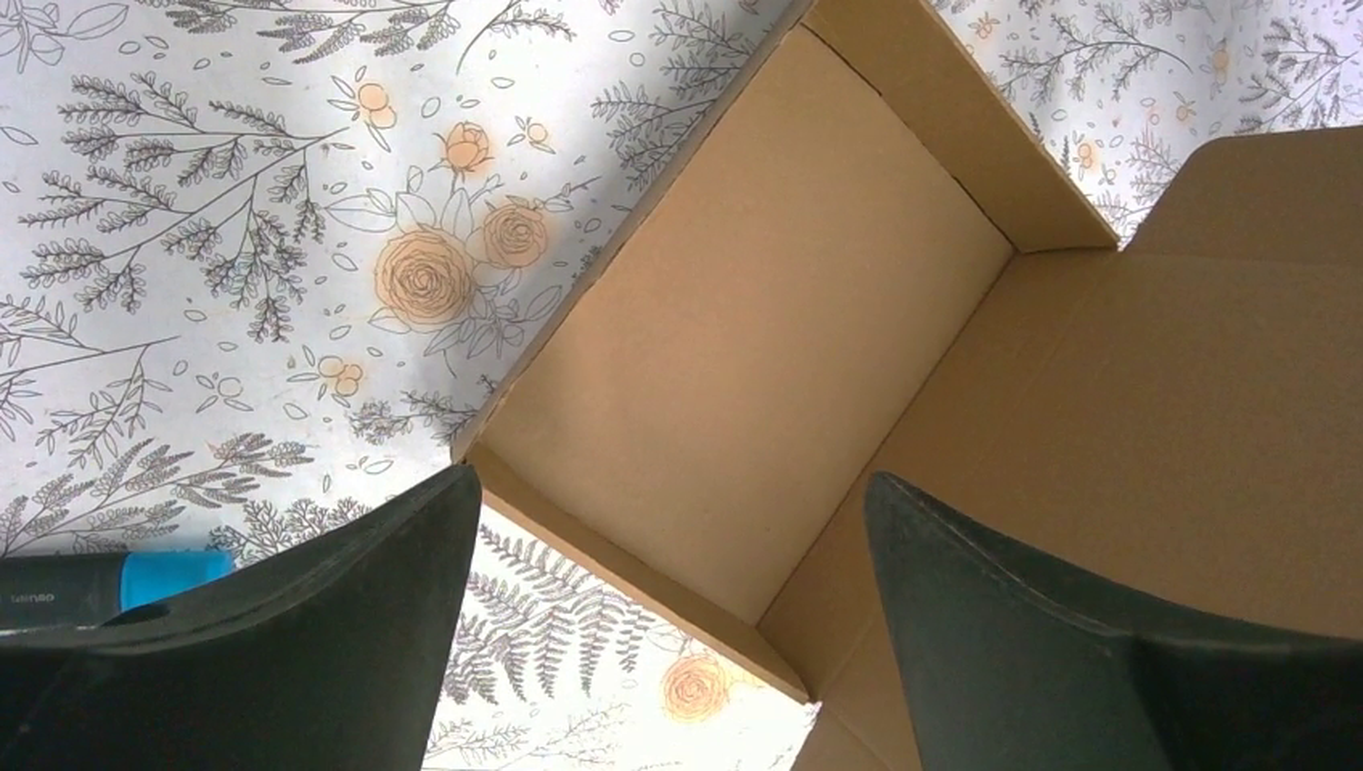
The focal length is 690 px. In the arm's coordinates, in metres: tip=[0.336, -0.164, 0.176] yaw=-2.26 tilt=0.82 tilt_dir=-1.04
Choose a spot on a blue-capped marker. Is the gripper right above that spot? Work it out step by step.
Blue-capped marker: pixel (73, 590)
Spot straight below the gripper: (546, 394)
Offset right in the picture ≈ -0.171 m
Offset up in the picture ≈ -0.063 m
Picture right, in the arm's axes = (cos(yaw), sin(yaw)) = (cos(-2.26), sin(-2.26)) = (-0.636, -0.772)
Picture up, in the arm's axes = (-sin(yaw), cos(yaw)) = (0.772, -0.636)
Move = offset right × picture right + offset up × picture up = -0.171 × (-0.636, -0.772) + (-0.063) × (0.772, -0.636) = (0.060, 0.172) m
Target = tip + move = (0.336, -0.164) + (0.060, 0.172) = (0.396, 0.008) m
Length of the move = √(0.060² + 0.172²) = 0.182 m
Lined up (within 0.02 m)? 0.182 ≥ 0.02, so no
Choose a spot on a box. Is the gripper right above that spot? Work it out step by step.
Box: pixel (868, 305)
Spot straight below the gripper: (546, 394)
Offset right in the picture ≈ 0.164 m
Offset up in the picture ≈ 0.040 m
Picture right, in the arm's axes = (cos(yaw), sin(yaw)) = (cos(-2.26), sin(-2.26)) = (-0.636, -0.772)
Picture up, in the arm's axes = (-sin(yaw), cos(yaw)) = (0.772, -0.636)
Move = offset right × picture right + offset up × picture up = 0.164 × (-0.636, -0.772) + 0.040 × (0.772, -0.636) = (-0.073, -0.152) m
Target = tip + move = (0.336, -0.164) + (-0.073, -0.152) = (0.263, -0.316) m
Length of the move = √((-0.073)² + (-0.152)²) = 0.169 m
Lined up (within 0.02 m)? 0.169 ≥ 0.02, so no
